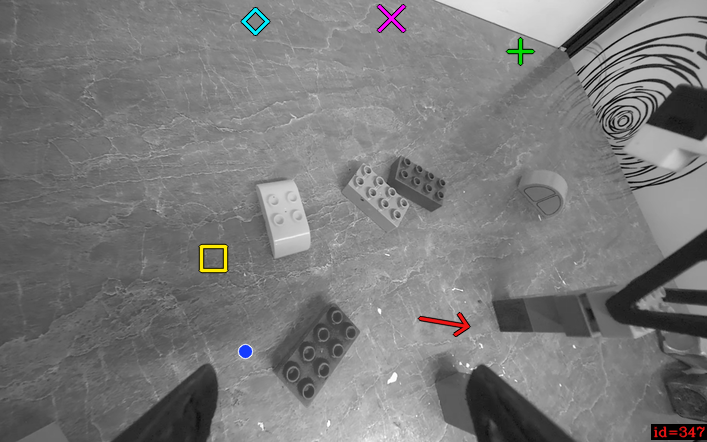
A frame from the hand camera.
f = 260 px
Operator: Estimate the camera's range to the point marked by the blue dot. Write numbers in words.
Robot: Nineteen centimetres.
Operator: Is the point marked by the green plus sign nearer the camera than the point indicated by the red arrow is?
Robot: No.
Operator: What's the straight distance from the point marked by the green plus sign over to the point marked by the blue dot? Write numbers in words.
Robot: Sixty-nine centimetres.
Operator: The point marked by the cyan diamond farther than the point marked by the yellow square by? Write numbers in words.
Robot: Nine centimetres.
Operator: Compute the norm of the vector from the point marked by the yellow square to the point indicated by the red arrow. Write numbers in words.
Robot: Twenty-six centimetres.
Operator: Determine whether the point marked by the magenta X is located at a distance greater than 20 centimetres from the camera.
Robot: Yes.
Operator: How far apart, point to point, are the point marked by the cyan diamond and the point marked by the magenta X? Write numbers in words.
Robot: Twenty-one centimetres.
